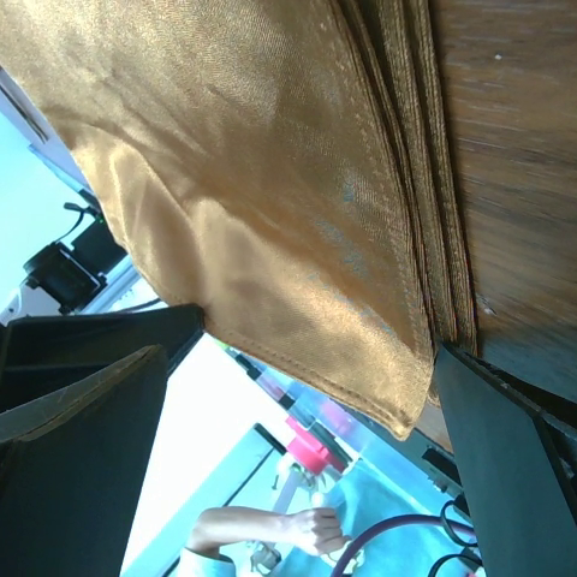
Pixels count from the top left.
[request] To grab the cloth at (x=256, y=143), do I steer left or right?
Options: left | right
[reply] left
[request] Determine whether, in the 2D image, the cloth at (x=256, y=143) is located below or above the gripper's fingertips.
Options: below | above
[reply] above
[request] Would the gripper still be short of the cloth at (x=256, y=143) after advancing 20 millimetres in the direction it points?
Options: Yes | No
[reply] Yes
